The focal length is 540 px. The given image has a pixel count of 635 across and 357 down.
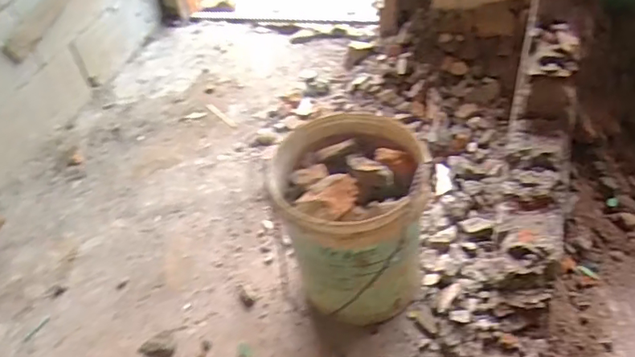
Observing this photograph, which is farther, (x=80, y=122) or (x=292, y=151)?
(x=80, y=122)

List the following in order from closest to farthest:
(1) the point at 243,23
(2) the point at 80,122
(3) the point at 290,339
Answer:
(3) the point at 290,339 → (2) the point at 80,122 → (1) the point at 243,23

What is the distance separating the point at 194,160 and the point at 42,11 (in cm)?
56.3

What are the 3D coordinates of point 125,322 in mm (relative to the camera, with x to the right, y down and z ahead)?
(-426, 319, 1200)

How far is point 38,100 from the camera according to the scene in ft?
4.974

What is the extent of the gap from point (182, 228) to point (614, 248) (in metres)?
1.045

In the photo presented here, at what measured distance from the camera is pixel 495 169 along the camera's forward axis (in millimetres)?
1377

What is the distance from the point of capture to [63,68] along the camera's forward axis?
1.564 m

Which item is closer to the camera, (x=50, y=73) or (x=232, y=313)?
(x=232, y=313)

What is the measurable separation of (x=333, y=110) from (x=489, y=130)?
44.2 centimetres

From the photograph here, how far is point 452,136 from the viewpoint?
1.467 metres

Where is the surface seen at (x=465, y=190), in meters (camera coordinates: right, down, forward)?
(0.363, 0.031, 1.322)

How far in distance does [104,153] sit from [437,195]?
924 mm

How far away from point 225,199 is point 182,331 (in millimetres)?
374

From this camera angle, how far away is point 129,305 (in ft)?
4.039

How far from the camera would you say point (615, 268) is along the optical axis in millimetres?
1240

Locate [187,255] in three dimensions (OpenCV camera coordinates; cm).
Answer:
(-31.4, 18.6, 130.5)

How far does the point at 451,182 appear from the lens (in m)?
1.362

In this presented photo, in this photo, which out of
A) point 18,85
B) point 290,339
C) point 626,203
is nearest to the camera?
point 290,339

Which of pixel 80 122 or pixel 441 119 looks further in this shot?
pixel 80 122

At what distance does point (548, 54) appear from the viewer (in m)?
1.264

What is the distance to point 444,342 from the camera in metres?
1.086

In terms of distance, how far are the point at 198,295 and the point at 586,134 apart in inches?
39.81
